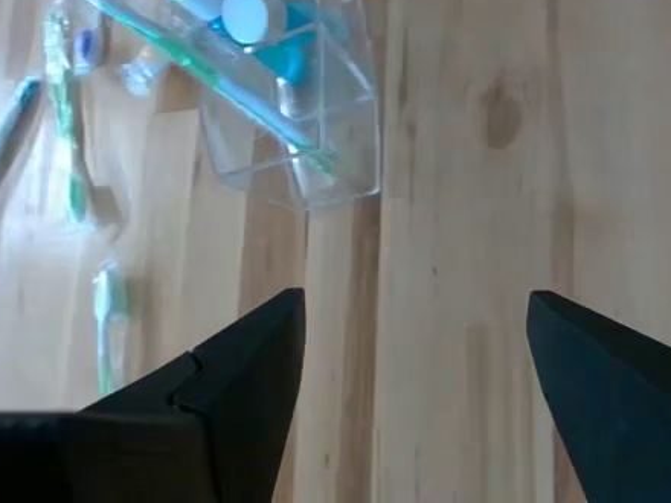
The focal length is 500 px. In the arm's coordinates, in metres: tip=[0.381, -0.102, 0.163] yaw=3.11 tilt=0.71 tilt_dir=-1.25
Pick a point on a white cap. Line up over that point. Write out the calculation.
White cap: pixel (252, 9)
Going straight down, the gripper lands at: (477, 359)
Gap right in the picture ≈ -0.078 m
Gap up in the picture ≈ 0.146 m
Picture right, in the arm's axes = (cos(yaw), sin(yaw)) = (cos(3.11), sin(3.11)) = (-1.000, 0.032)
Picture up, in the arm's axes = (-sin(yaw), cos(yaw)) = (-0.032, -1.000)
Move = gap right × picture right + gap up × picture up = -0.078 × (-1.000, 0.032) + 0.146 × (-0.032, -1.000) = (0.073, -0.148) m
Goal = tip + move = (0.381, -0.102) + (0.073, -0.148) = (0.454, -0.250) m
Length of the move = √(0.073² + (-0.148)²) = 0.165 m
Lined up already (within 0.02 m)? 0.165 ≥ 0.02, so no
